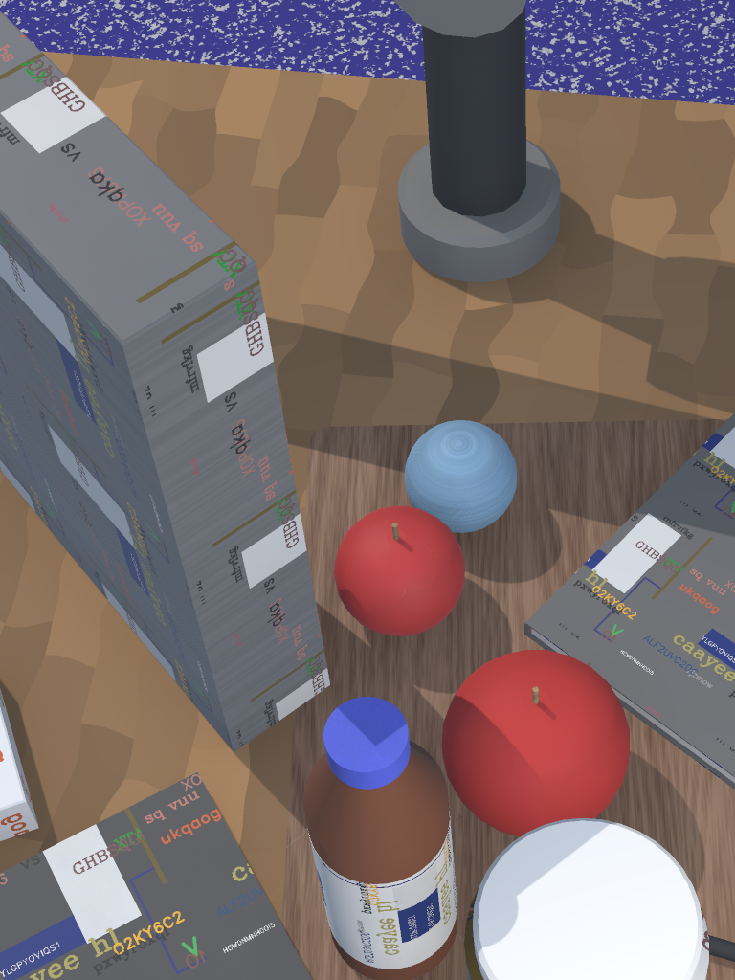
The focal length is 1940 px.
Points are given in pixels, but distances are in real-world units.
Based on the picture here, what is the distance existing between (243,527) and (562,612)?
19.7 cm

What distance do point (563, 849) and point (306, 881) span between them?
6.19 inches

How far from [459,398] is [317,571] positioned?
0.12 m

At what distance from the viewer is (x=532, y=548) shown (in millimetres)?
922

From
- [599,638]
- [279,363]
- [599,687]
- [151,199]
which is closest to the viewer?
[151,199]

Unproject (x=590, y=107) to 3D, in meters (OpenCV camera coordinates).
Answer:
(0.126, -0.215, 1.088)

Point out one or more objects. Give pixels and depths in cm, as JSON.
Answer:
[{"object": "ball", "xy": [461, 475], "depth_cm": 88.9}]

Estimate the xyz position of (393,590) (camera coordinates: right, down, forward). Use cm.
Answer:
(1.2, 4.4, 85.8)

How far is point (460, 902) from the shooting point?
82.2 centimetres

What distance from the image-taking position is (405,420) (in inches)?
38.23

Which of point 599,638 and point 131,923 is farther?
point 599,638

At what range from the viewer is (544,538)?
92.4 cm

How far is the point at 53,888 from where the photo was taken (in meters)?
0.83

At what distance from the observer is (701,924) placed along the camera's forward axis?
696mm

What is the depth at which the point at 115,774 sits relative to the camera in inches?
34.19

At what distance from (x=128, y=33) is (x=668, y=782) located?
56.40 inches

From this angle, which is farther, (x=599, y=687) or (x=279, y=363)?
(x=279, y=363)

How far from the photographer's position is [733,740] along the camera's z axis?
2.769ft
